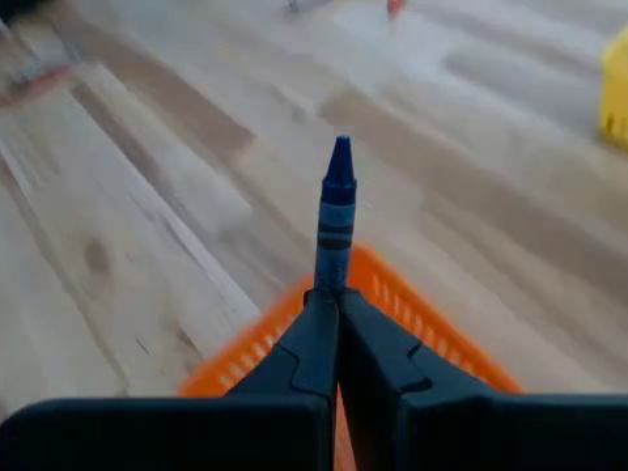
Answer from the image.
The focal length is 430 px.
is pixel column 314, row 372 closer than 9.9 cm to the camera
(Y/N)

Y.

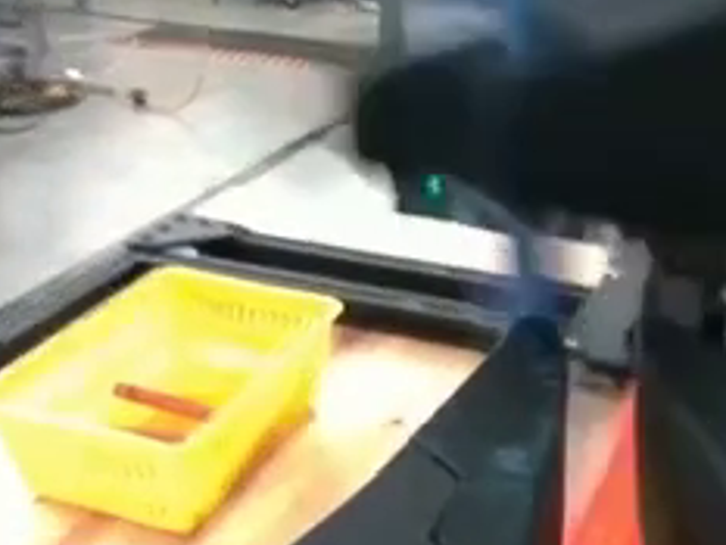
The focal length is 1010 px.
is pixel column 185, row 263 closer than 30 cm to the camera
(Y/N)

N.

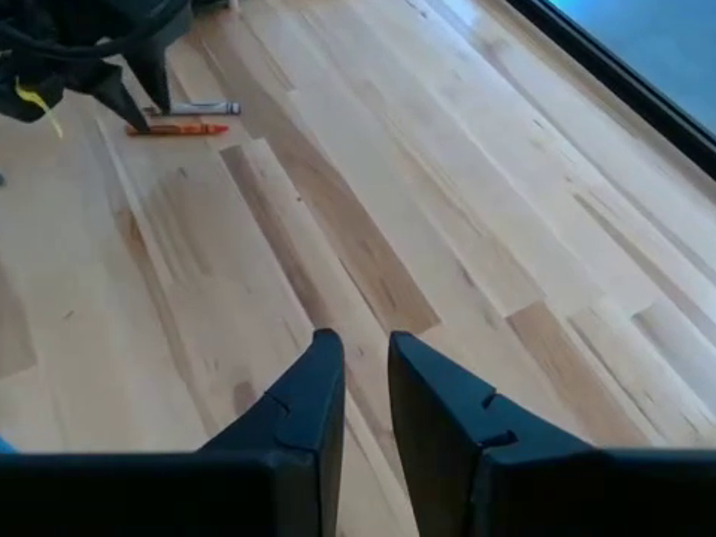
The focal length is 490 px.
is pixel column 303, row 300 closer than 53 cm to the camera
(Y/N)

Y.

